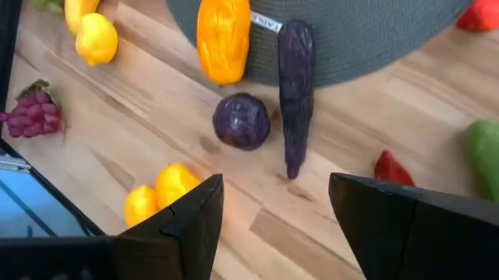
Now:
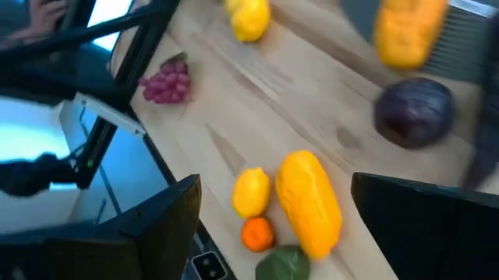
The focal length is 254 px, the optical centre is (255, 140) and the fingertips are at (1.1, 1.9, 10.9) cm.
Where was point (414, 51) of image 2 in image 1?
[228, 72]
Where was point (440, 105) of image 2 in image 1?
[252, 117]
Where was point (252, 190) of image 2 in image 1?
[139, 207]
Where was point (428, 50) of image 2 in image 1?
[241, 67]
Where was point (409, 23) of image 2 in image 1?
[218, 51]
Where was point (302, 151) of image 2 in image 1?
[172, 165]
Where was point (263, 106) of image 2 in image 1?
[135, 124]
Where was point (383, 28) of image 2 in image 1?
[202, 54]
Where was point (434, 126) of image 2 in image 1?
[252, 135]
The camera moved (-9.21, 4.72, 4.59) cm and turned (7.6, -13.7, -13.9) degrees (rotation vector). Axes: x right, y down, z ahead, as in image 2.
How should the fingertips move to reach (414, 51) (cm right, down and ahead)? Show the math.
In image 1: (228, 72)
Lens distortion: small
With the camera's turn undone = (228, 72) rotated by (-7.6, 13.7, 13.9) degrees = (301, 109)
Disparity in x = 301 − 414 = -113 px
Pixels from centre = 301 − 255 = 46 px
Depth = (focal length × move right − pixels from centre × move ahead) / disparity = (254 × (-9.21) − 46 × 4.59) / (-113) = (-2339.34 − 211.14) / (-113) = -2550.48 / (-113) = 22.6 cm
Right of the camera ≈ 14.4 cm
Down from the camera ≈ -8.0 cm
Offset = (right, down, depth) − fingertips = (14.4, -8.0, 22.6) − (1.1, 1.9, 10.9) = (13.3, -9.9, 11.7) cm
Would closing now pinch that exact spot? no
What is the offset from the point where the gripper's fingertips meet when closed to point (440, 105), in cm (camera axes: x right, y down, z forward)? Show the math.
In image 1: (252, 117)
Lens distortion: small
With the camera's turn undone = (252, 117) rotated by (-7.6, 13.7, 13.9) degrees = (315, 158)
Disparity in x = 315 − 440 = -125 px
Pixels from centre = 315 − 255 = 60 px
Depth = (focal length × move right − pixels from centre × move ahead) / disparity = (254 × (-9.21) − 60 × 4.59) / (-125) = (-2339.34 − 275.4) / (-125) = -2614.74 / (-125) = 20.9 cm
Right of the camera ≈ 15.4 cm
Down from the camera ≈ -2.9 cm
Offset = (right, down, depth) − fingertips = (15.4, -2.9, 20.9) − (1.1, 1.9, 10.9) = (14.3, -4.8, 10.0) cm
Would closing now pinch that exact spot? no
